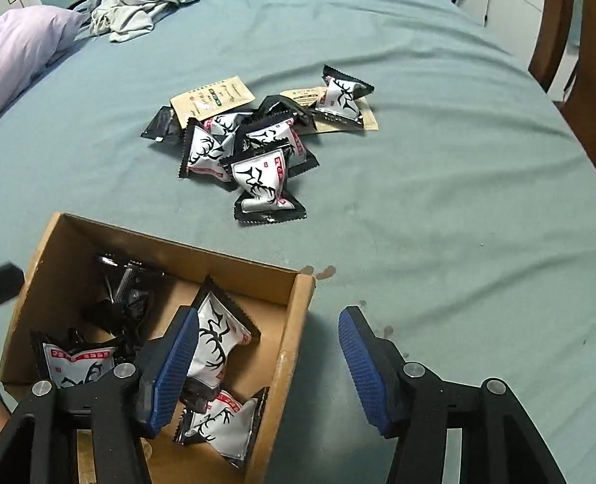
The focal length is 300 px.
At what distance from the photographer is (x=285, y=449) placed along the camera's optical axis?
162 mm

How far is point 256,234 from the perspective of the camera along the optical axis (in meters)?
0.232

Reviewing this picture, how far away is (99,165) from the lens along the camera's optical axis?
270 mm

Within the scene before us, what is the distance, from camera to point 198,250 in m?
0.153

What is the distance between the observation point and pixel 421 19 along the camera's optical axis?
427mm

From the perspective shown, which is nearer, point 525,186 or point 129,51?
point 525,186

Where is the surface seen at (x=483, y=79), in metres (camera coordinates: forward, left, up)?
(0.337, -0.284, 0.237)

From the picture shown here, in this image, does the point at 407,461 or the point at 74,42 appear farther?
the point at 74,42

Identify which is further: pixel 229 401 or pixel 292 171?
pixel 292 171

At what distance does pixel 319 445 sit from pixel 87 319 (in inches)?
7.65

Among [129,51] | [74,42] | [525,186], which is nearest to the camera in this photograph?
[525,186]

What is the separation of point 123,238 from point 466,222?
26.4 cm

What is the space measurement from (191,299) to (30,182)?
29.2 cm

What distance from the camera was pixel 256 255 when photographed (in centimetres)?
22.4

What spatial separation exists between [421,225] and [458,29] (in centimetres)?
49.1

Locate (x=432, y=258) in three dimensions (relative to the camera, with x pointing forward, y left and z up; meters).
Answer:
(0.219, -0.105, -0.013)

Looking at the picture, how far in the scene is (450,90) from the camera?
1.041ft

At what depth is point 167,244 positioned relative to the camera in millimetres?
155

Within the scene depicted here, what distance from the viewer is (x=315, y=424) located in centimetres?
17.0

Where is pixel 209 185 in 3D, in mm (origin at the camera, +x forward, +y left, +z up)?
(254, 77, 49)

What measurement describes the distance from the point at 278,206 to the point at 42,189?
0.292 metres

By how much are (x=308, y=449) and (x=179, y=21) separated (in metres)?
0.698

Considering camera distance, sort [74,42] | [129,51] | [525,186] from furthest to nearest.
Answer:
[74,42], [129,51], [525,186]
